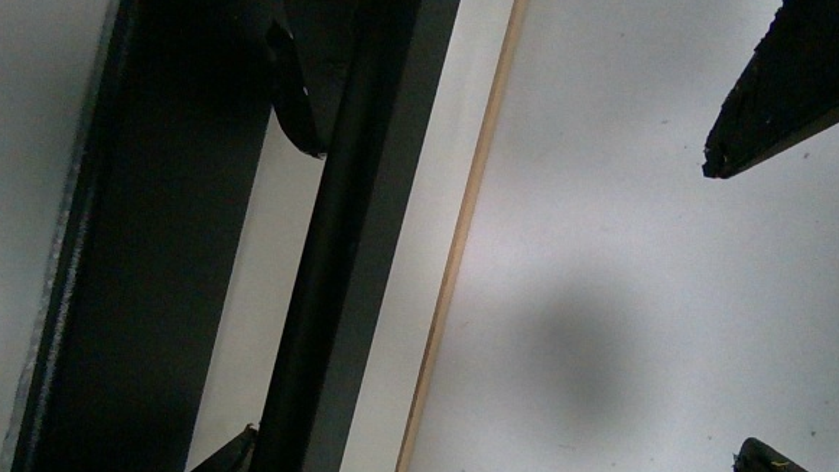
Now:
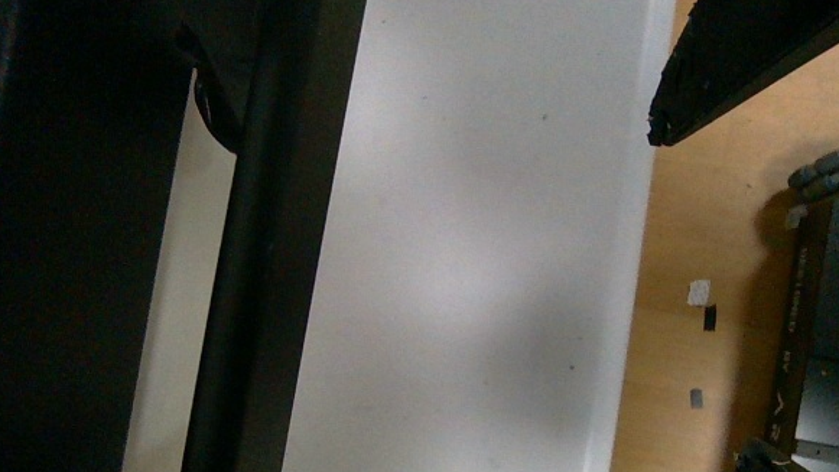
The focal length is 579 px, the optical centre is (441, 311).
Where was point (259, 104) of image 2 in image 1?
on the gripper
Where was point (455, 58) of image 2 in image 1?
[704, 83]
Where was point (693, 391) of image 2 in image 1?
hidden
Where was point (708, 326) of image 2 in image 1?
hidden
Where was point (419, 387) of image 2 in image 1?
[632, 434]
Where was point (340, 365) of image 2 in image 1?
[543, 401]
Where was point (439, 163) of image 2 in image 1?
[676, 197]
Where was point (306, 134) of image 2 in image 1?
on the gripper
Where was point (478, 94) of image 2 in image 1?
hidden
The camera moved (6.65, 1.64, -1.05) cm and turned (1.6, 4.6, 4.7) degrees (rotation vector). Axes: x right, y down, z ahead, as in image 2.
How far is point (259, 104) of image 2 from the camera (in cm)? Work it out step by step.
In image 1: it moves with the camera, so can't triangulate
Depth: about 6.2 cm
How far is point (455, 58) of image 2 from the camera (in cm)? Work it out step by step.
In image 1: (704, 83)
Lens distortion: small
Corrected for the turn = (704, 83) rotated by (-1.6, -4.6, -4.7) degrees = (630, 90)
Disparity in x = 630 - 455 = 175 px
Pixels from centre = 630 - 441 = 189 px
Depth = (focal length * move right - pixels from centre * move ahead) / disparity = (579 * 6.65 - 189 * (-1.05)) / 175 = (3850.35 - (-198.45)) / 175 = 4048.8 / 175 = 23.1 cm
